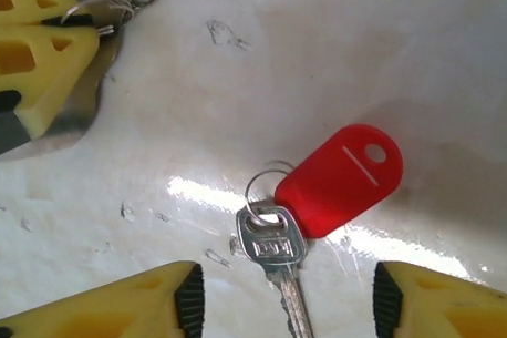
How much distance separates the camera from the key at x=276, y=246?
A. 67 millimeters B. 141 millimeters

B.

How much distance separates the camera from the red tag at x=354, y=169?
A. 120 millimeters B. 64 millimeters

A.

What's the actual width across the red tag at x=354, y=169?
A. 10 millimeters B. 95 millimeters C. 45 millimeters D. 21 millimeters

D.

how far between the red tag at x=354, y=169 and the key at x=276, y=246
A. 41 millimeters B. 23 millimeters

A.

